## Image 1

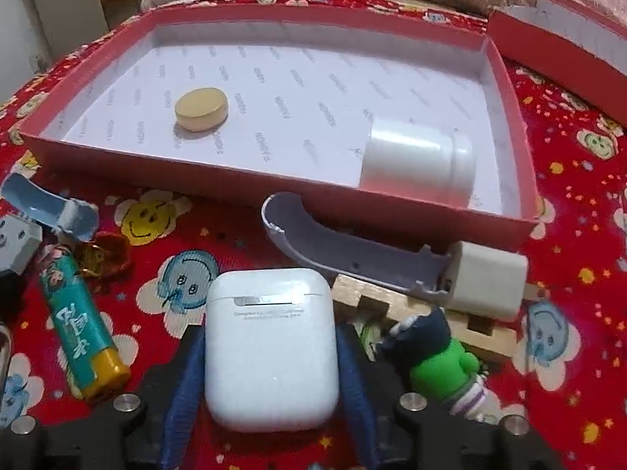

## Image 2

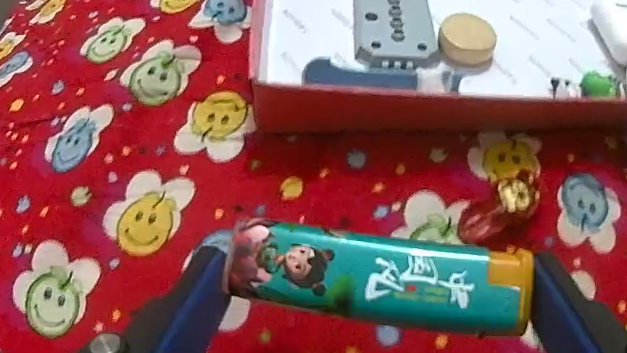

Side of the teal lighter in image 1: left.
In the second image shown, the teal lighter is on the right.
